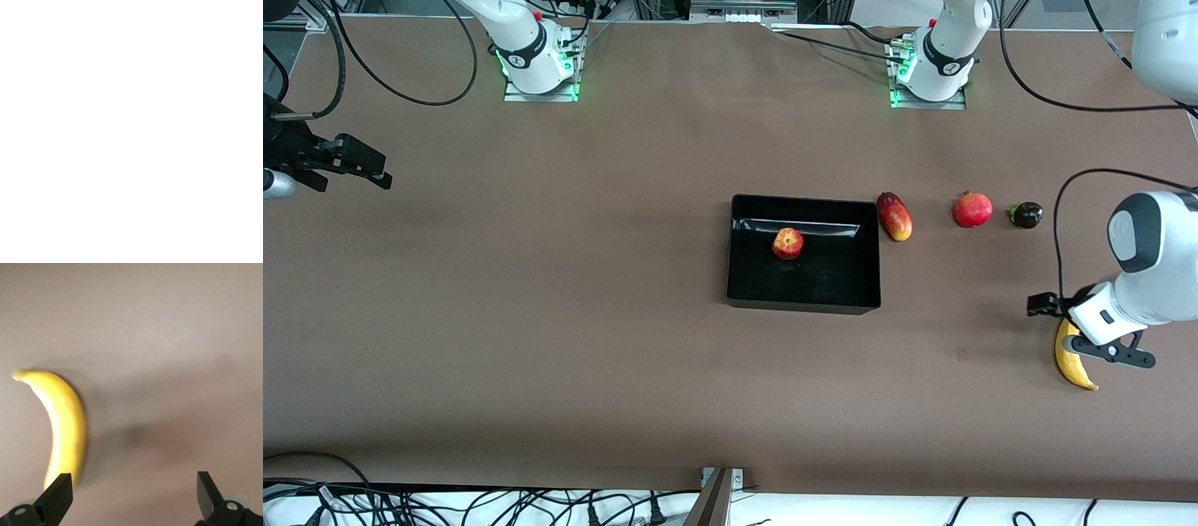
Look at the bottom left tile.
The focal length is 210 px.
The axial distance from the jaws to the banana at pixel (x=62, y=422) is 106 mm.
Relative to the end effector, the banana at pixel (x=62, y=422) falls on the left.
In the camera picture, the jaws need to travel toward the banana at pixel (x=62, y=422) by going up.
